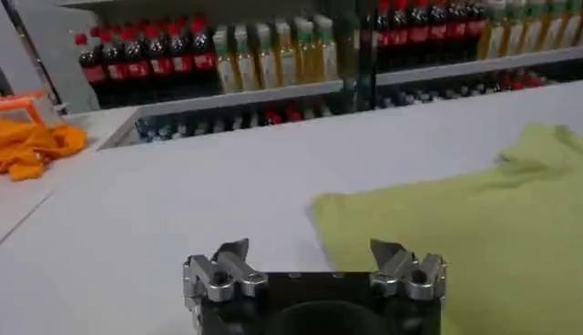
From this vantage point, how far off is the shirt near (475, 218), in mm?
approximately 323mm

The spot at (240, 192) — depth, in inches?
approximately 16.0in

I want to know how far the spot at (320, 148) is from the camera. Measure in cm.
approximately 49.7cm

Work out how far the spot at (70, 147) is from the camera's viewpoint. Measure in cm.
approximately 57.8cm

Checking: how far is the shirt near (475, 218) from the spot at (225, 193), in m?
approximately 0.301m

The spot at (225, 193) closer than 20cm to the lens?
no

